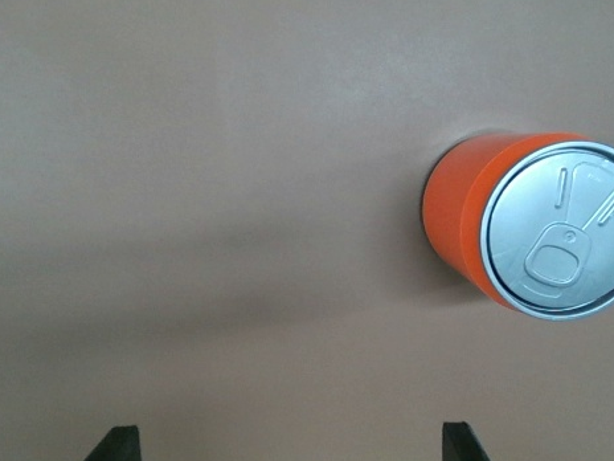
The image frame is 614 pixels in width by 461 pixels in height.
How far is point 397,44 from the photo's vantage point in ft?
2.027

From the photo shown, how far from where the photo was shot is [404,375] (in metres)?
0.695

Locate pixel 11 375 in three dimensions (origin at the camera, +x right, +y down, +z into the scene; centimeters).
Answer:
(-40.2, 19.7, 70.0)

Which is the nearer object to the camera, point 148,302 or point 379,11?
point 379,11

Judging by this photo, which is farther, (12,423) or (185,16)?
(12,423)

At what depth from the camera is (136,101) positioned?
0.634 meters

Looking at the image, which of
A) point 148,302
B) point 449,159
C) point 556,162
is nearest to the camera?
point 556,162

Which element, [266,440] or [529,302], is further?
[266,440]

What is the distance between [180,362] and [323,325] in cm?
20.0

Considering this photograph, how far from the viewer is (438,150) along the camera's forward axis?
2.099 ft

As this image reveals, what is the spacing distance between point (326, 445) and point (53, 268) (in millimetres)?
440

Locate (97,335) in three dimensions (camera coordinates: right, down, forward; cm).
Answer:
(-28.0, 14.1, 68.9)

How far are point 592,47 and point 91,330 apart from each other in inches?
28.85

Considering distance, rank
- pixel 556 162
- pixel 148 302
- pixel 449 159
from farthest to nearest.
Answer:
pixel 148 302 → pixel 449 159 → pixel 556 162

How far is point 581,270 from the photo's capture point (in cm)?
46.1

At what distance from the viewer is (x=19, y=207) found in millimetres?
659

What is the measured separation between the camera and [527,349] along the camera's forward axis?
68.6 centimetres

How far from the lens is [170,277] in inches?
26.52

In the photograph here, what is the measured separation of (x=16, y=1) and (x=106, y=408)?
52.6 cm

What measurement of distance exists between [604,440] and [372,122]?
0.562 meters

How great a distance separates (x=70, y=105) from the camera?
0.636 metres

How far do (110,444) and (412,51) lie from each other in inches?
22.43

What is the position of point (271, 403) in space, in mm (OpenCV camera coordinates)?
(-48, 239, 704)
